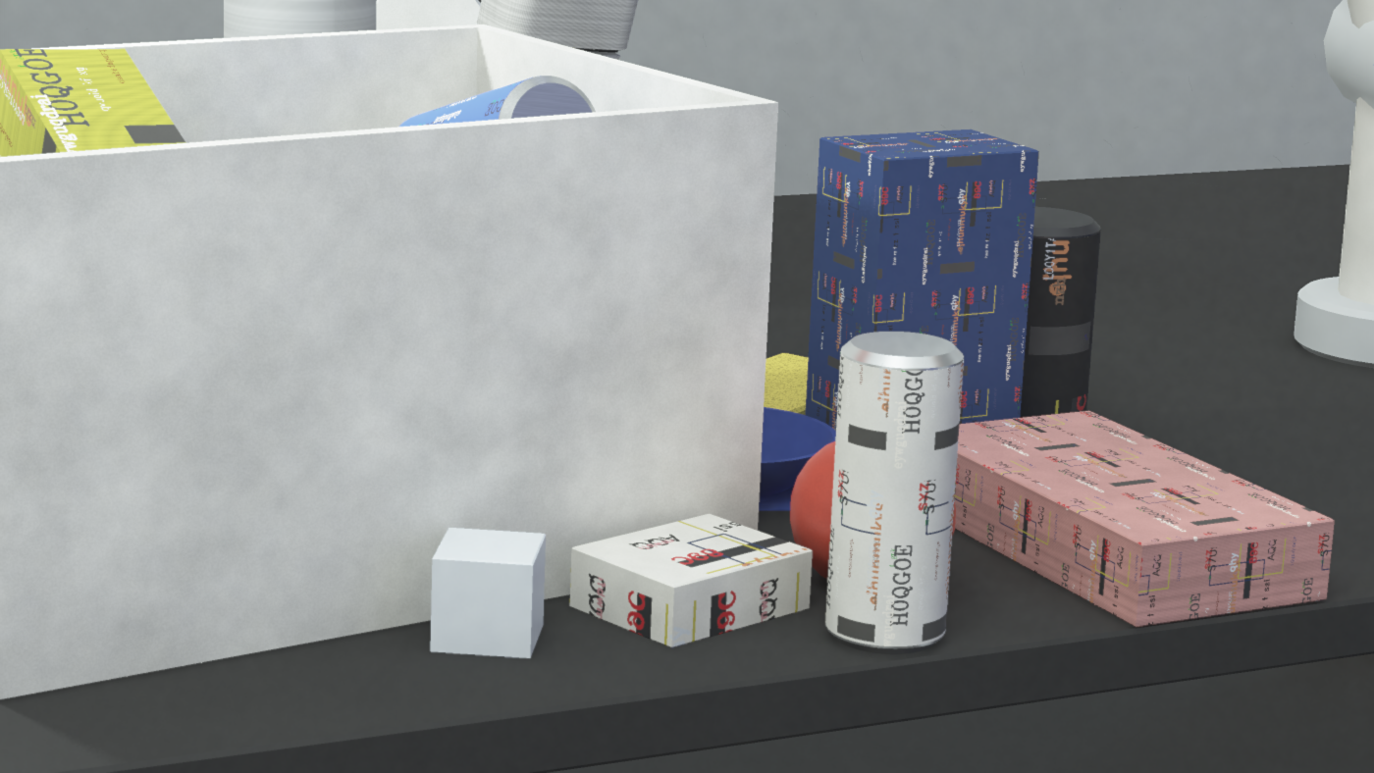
What would you say the width of the can @ (893,491) is? -> 0.05 m
Measure the width of the block @ (488,592) from the image. -> 0.05 m
Tell me the distance between the camera and the box @ (690,579). -> 1.29 m
Tell me how long the can @ (893,491) is, end to end. -> 0.14 m
Need depth of the block @ (488,592) from the camera. -> 1.26 m
